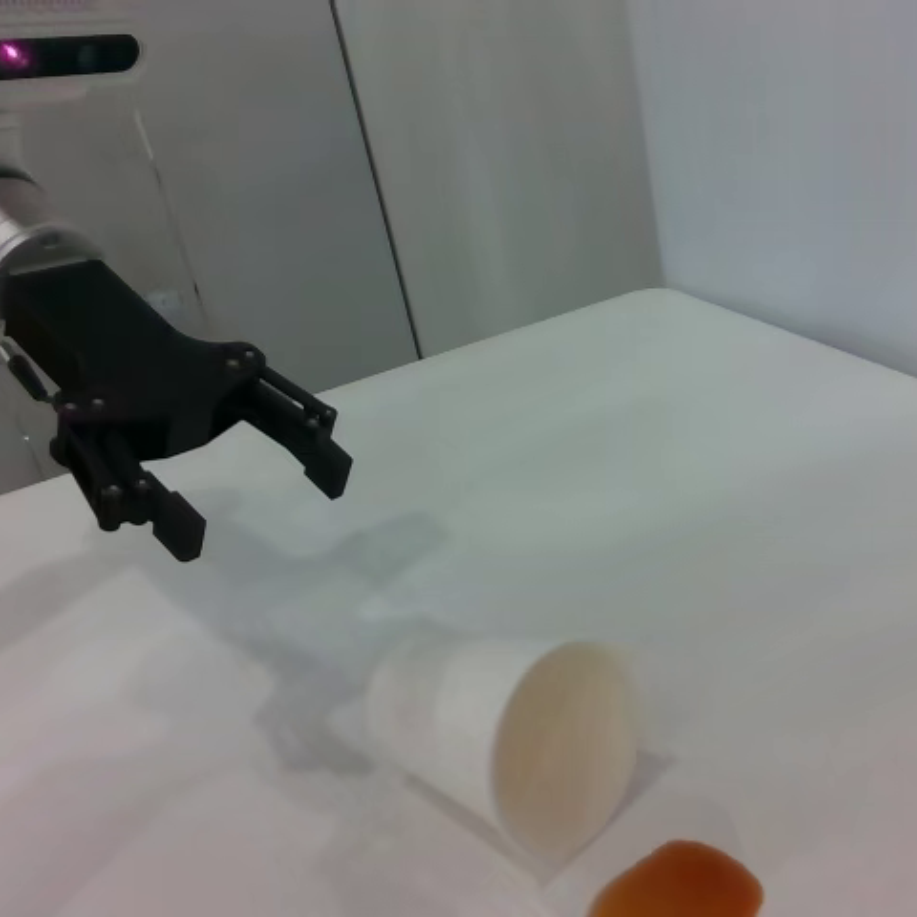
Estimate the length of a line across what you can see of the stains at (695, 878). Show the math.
Real size ~ 4.7 cm
Opposite edges: (614, 878), (757, 878)
Size in the image = 757 - 614 = 143 px
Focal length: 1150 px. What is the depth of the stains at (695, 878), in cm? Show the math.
Distance from the camera = focal length * real size / size in the image = 1150 * 4.7 / 143 = 37.8 cm
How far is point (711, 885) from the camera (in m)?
0.377
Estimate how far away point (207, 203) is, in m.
1.683
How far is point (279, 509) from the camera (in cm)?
70.5
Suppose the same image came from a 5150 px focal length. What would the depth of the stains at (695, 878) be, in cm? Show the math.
Distance from the camera = focal length * real size / size in the image = 5150 * 4.7 / 143 = 169.3 cm
